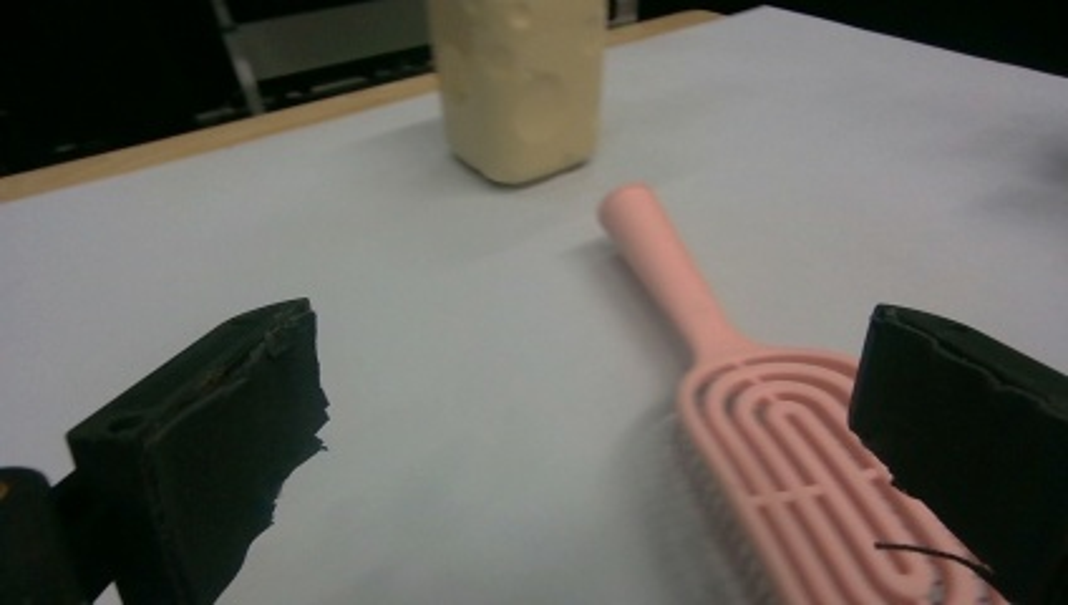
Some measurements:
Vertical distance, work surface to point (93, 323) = 0.0 centimetres
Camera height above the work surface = 17.6 centimetres
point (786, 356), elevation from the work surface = 2.7 centimetres
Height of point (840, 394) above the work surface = 3.1 centimetres
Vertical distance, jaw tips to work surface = 9.4 centimetres
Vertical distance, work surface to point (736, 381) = 2.8 centimetres
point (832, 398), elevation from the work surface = 3.1 centimetres
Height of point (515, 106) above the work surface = 5.4 centimetres
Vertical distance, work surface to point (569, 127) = 3.3 centimetres
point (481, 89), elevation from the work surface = 6.2 centimetres
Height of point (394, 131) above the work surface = 0.0 centimetres
